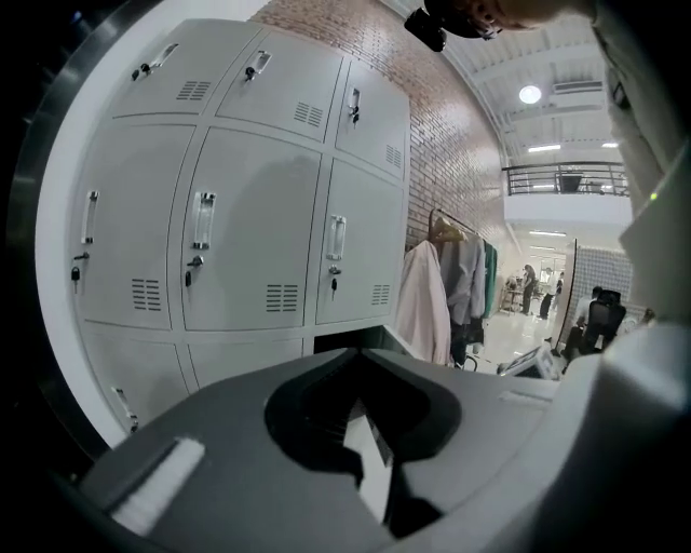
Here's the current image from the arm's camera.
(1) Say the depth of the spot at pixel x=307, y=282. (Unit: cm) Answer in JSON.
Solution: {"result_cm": 35.8}
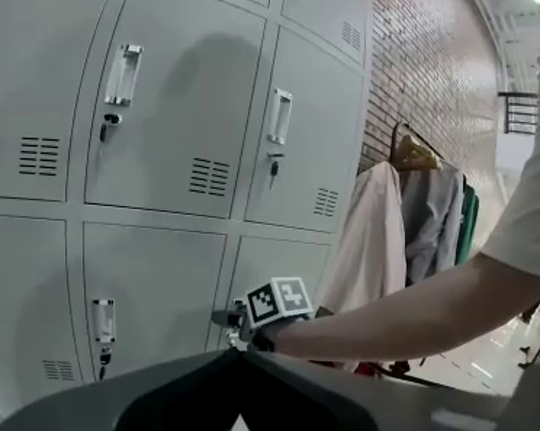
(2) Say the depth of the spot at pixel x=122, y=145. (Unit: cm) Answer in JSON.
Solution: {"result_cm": 27.1}
